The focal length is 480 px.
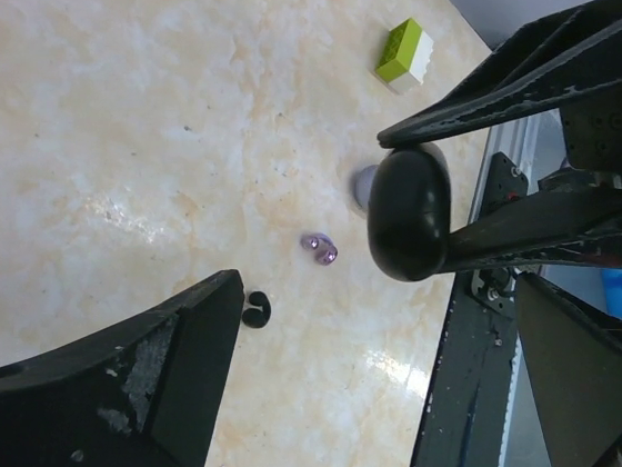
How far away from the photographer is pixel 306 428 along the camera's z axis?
372 millimetres

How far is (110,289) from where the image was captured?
315 mm

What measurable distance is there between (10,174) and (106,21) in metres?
0.124

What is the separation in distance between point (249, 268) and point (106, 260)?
0.319ft

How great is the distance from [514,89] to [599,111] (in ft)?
0.175

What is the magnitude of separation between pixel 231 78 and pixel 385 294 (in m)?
0.229

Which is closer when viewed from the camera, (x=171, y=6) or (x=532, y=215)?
(x=532, y=215)

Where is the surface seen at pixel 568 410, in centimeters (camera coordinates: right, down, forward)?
(5.7, 3.9, 10.0)

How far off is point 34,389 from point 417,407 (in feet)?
1.373

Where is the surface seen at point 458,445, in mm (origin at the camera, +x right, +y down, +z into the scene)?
(143, 206, 455)

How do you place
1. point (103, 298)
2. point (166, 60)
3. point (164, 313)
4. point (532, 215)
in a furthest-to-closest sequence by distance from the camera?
point (166, 60)
point (103, 298)
point (532, 215)
point (164, 313)

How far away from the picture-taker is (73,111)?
12.65 inches

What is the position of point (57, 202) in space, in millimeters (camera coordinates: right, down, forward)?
(-150, -18, 307)

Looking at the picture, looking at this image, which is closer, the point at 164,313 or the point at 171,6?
the point at 164,313

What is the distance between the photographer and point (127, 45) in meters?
0.348

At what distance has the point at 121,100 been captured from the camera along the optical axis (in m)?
0.339

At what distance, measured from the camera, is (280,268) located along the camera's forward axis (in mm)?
384

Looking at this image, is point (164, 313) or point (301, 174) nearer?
point (164, 313)

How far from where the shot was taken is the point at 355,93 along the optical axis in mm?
466

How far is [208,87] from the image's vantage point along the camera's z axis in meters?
0.377

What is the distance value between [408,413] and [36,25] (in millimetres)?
406

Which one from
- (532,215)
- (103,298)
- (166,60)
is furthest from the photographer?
(166,60)

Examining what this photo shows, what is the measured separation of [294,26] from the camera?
437 millimetres
